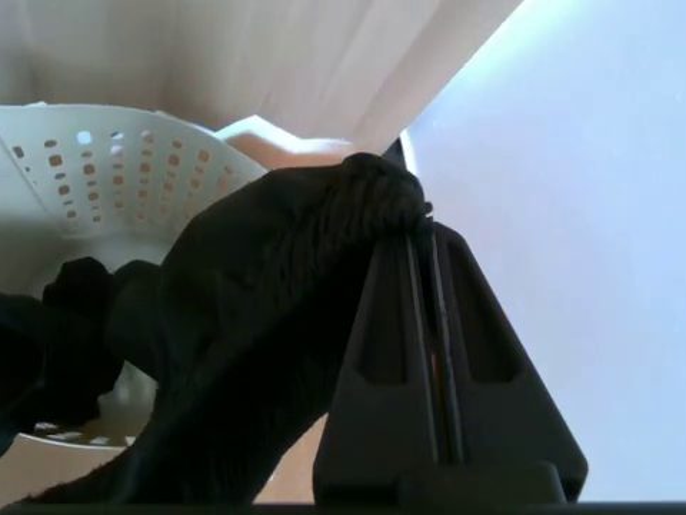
<question>By how much does the camera's distance to the point at (x=622, y=56) exceed its distance to the point at (x=29, y=335)?
A. 5 inches
B. 8 inches</question>
<answer>A</answer>
<question>Of the point at (x=73, y=200) and the point at (x=29, y=110), which has the smaller depth?
A. the point at (x=73, y=200)
B. the point at (x=29, y=110)</question>
<answer>B</answer>
<question>Ranking the point at (x=590, y=225) and the point at (x=665, y=29) by distance from the camera, which comes out farther?
A. the point at (x=665, y=29)
B. the point at (x=590, y=225)</question>
<answer>B</answer>
